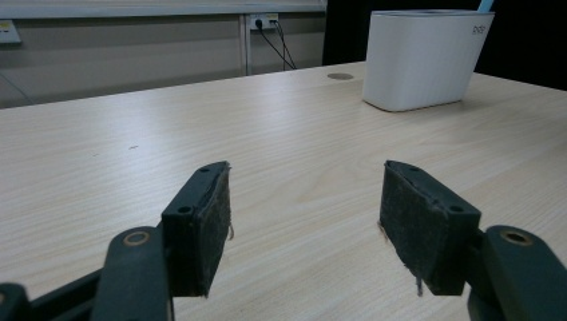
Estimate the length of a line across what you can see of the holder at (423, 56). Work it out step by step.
Actual size: about 14.4 cm
Opposite edges: (367, 63), (480, 52)
Apparent size = sqrt((480 - 367)^2 + (63 - 52)^2) = 114 px
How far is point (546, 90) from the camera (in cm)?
45.4
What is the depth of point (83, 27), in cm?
125.9
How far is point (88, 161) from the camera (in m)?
0.254
